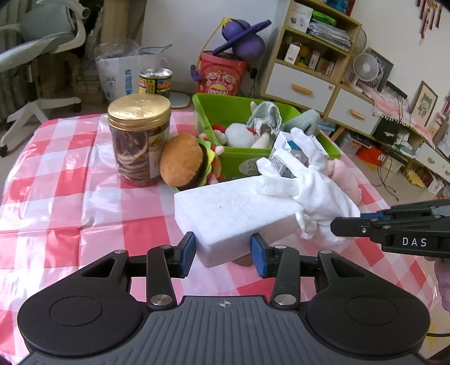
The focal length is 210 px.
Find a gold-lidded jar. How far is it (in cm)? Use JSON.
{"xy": [138, 118], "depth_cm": 20.9}
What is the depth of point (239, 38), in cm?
80.0
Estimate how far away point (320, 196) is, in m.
0.179
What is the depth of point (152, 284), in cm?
6.9
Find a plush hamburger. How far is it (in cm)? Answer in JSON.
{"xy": [189, 164], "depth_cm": 23.1}
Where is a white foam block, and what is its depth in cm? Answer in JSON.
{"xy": [224, 213], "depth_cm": 14.8}
